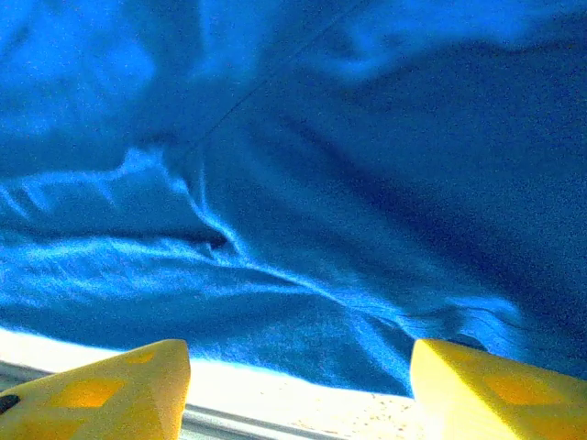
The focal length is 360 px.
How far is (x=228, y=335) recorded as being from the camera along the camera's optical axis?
224 millimetres

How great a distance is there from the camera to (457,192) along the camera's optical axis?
150 millimetres

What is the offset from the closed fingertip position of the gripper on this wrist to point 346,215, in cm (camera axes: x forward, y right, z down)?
(7.4, 2.2, -3.8)

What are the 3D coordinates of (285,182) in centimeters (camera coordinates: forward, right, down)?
(17.6, -0.4, -2.0)

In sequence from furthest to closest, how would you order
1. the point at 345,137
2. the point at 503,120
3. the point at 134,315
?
1. the point at 134,315
2. the point at 345,137
3. the point at 503,120

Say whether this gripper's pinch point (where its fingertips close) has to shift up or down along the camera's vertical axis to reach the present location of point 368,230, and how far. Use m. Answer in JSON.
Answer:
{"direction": "up", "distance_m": 0.032}

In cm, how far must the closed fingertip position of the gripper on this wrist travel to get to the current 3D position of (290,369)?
13.0

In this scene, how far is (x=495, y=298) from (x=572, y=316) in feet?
0.095

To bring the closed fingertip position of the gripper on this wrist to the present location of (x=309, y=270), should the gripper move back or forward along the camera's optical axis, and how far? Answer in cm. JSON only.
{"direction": "forward", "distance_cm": 7.7}

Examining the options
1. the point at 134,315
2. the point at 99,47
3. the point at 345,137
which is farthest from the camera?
the point at 134,315

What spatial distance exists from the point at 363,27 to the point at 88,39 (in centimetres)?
15.3

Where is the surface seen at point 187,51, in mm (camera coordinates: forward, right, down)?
(174, -52, -84)

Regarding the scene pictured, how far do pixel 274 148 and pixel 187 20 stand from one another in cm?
7.2

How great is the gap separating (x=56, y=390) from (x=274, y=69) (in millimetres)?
141

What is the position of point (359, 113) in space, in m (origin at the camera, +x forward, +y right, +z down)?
(0.153, 0.028, -0.047)

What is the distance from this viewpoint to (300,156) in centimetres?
17.0

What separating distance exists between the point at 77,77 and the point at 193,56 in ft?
0.278

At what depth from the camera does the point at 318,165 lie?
168mm

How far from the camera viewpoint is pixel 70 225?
0.255 meters

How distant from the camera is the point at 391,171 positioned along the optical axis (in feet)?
0.514

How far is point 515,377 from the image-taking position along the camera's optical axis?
0.232ft

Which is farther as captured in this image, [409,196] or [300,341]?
[300,341]

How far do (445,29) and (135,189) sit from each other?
0.601 feet

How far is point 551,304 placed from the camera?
0.142 meters

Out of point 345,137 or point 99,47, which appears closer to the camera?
point 345,137

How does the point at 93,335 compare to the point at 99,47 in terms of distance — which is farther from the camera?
the point at 93,335

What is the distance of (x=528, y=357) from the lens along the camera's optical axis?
0.148 meters
